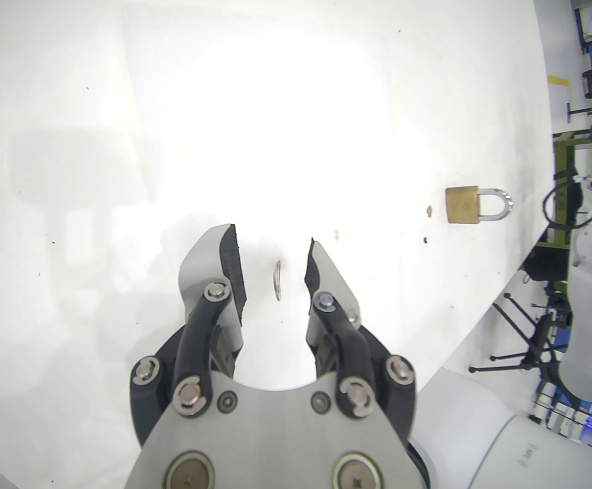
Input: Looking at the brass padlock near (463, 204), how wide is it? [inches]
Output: 1.5 in
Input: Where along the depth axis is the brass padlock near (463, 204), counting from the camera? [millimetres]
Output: 251 mm
